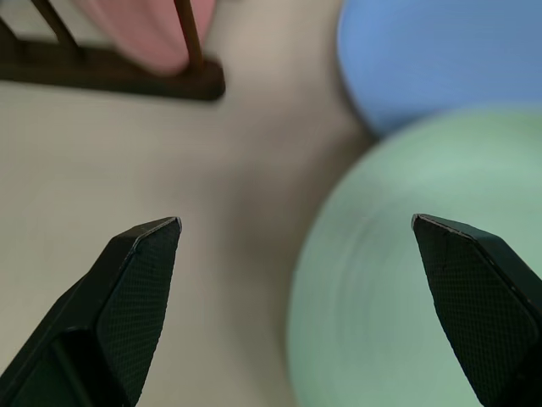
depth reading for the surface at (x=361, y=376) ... 16.7 centimeters.
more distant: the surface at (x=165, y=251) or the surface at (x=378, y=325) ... The surface at (x=378, y=325).
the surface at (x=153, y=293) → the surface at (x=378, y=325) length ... 13.2 centimeters.
